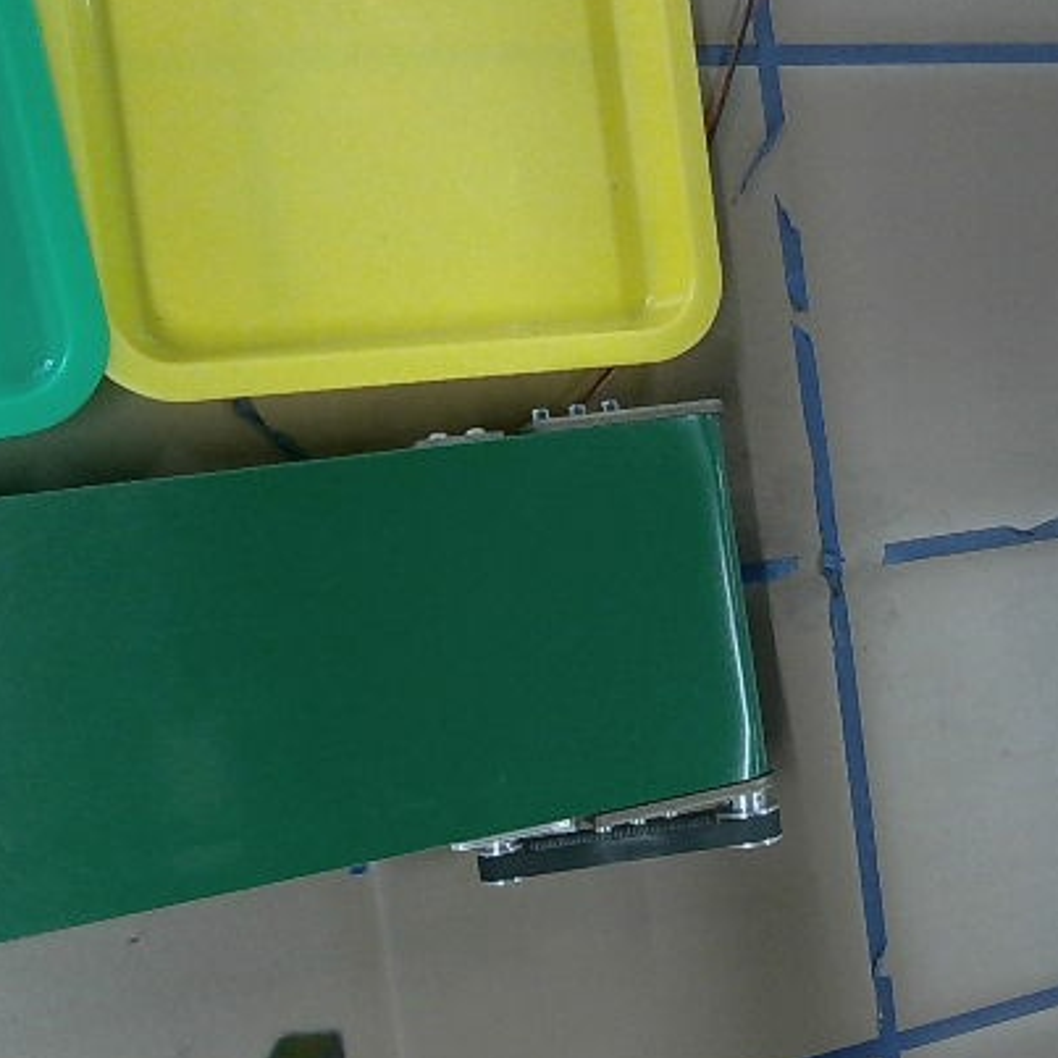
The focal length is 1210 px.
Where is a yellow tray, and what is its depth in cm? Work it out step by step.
Pixel: (347, 182)
Edges: (83, 195), (703, 144)
Size in the image = √((703 − 83)² + (195 − 144)²) = 622 px
True size ≈ 25.2 cm
Distance = focal length × true size ÷ size in the image = 1210 × 25.2 ÷ 622 = 49.0 cm
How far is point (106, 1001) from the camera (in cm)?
48.7
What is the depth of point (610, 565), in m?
0.475
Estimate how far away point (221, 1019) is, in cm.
50.1
